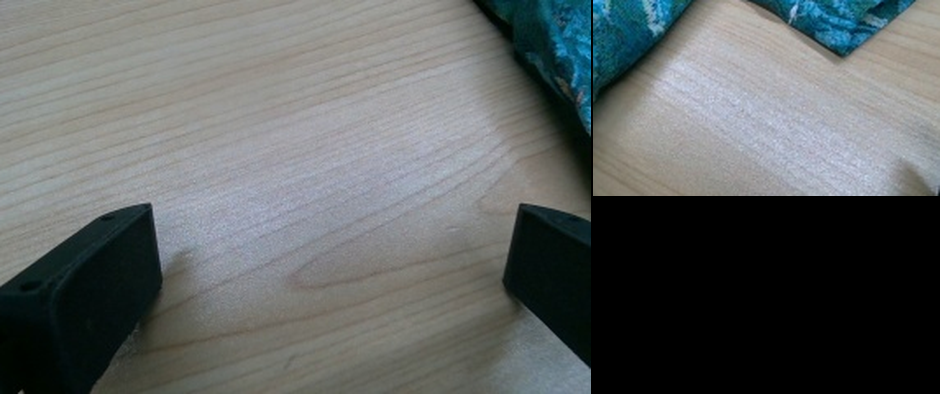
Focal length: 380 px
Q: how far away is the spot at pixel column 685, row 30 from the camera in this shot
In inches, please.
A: 4.7 inches
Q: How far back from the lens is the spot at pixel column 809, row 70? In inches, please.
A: 4.6 inches
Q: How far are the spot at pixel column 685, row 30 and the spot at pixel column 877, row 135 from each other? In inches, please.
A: 2.5 inches
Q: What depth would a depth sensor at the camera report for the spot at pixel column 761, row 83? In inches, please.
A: 4.4 inches
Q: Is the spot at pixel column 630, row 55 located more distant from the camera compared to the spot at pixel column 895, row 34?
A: Nope
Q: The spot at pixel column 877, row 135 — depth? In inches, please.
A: 4.2 inches
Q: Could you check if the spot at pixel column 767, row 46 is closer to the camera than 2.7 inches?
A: Nope
